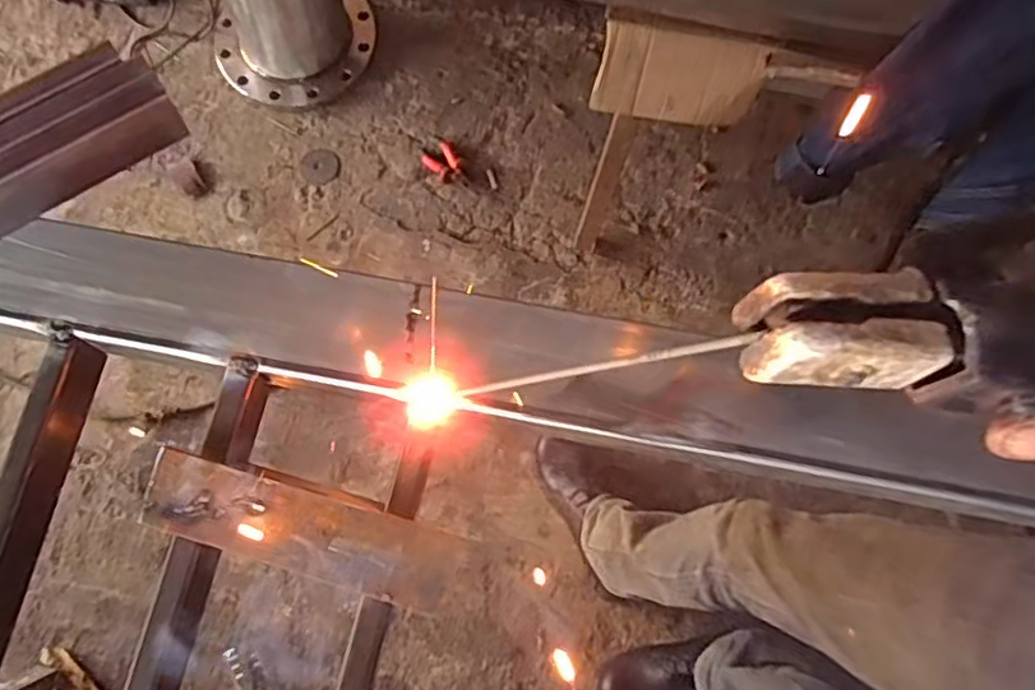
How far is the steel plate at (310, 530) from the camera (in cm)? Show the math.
Edges: (148, 482), (475, 584)
Real size ≈ 14.1 cm
Size in the image = sqrt((475 - 148)^2 + (584 - 482)^2) = 343 px
Focal length ≈ 740 px
Depth = focal length * real size / size in the image = 740 * 14.1 / 343 = 30.4 cm
